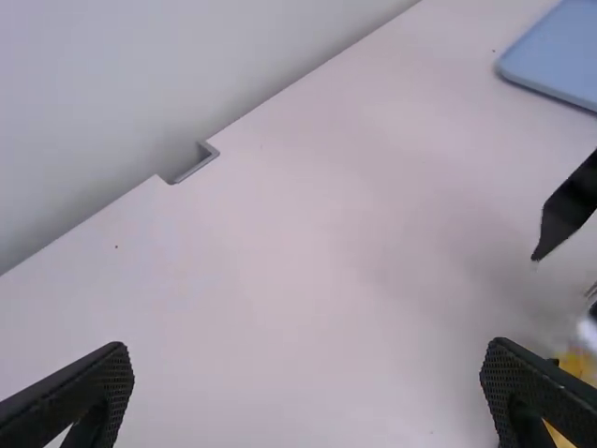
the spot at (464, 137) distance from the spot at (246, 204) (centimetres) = 24.8
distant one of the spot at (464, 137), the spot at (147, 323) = spot at (464, 137)
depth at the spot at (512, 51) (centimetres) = 48.0
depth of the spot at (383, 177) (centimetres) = 37.2
